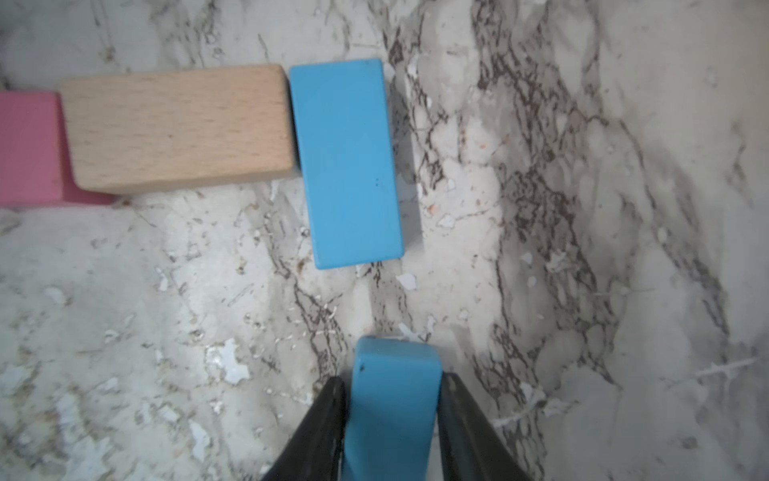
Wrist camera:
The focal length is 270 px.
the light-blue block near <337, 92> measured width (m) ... 0.028
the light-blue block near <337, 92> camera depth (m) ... 0.082
